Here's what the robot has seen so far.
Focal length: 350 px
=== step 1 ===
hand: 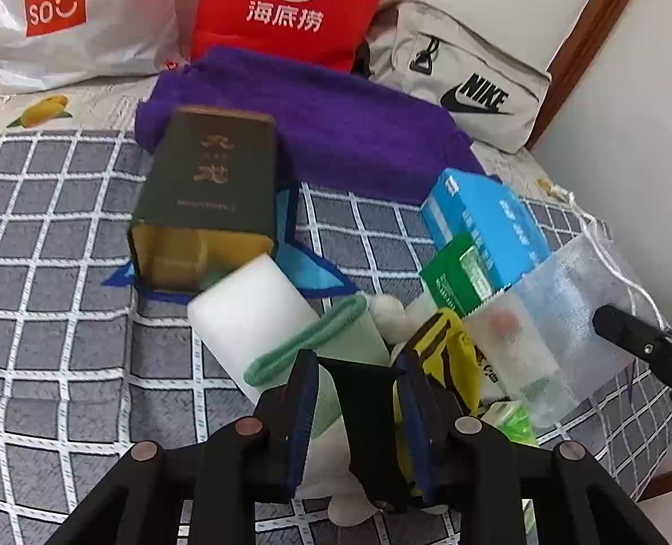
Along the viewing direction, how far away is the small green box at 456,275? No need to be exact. ~0.25 m
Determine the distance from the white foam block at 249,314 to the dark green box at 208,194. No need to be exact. ~0.07 m
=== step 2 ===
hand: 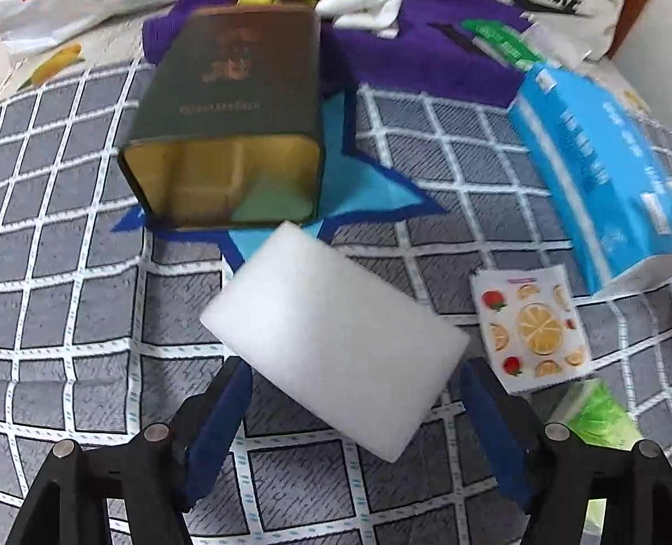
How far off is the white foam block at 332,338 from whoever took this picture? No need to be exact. ~0.11 m
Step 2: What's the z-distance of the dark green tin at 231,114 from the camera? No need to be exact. ~0.11 m
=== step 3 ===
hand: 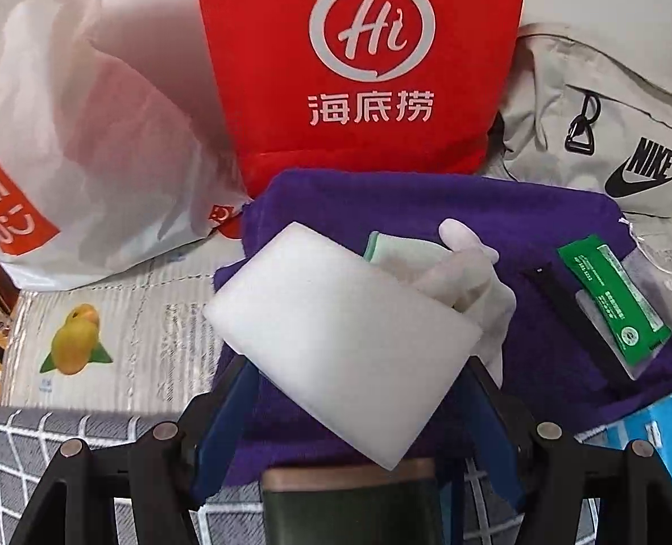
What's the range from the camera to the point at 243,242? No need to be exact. ~0.28 m
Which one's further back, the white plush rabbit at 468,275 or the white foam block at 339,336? The white plush rabbit
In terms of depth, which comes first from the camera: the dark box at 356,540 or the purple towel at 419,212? The dark box
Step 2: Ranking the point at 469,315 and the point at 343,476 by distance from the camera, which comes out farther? The point at 469,315
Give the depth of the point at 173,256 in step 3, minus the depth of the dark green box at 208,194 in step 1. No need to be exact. 0.11 m
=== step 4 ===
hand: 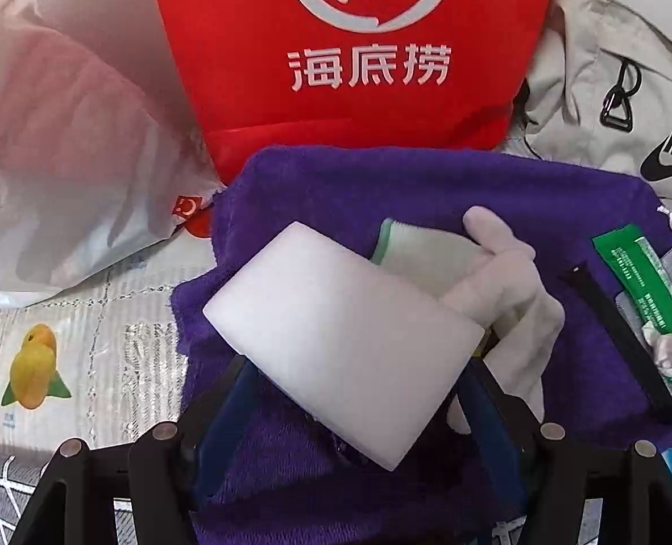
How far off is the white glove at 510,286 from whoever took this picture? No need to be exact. ~0.14 m
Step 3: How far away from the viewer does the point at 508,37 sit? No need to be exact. ~0.19 m
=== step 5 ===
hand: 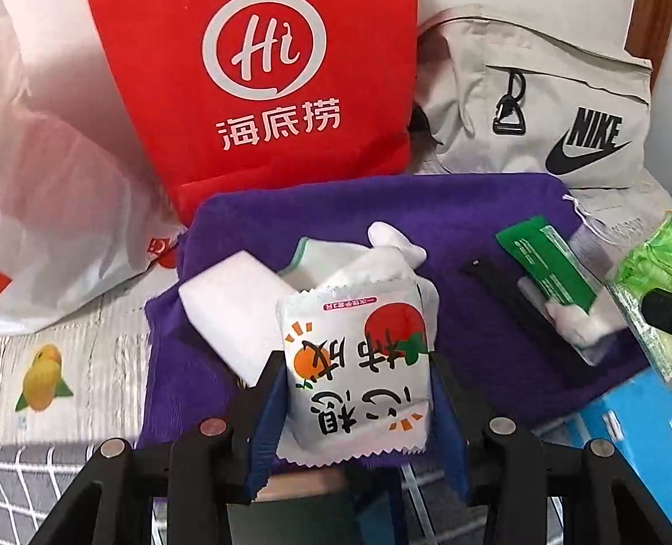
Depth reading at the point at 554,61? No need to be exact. ~0.24 m
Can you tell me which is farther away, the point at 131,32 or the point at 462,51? The point at 462,51
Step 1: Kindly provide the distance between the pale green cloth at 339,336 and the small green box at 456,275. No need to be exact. ~0.13 m
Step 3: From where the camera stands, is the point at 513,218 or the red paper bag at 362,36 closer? The red paper bag at 362,36
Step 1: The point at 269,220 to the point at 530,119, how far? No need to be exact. ~0.55 m
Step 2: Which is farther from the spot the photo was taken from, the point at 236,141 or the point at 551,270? The point at 551,270
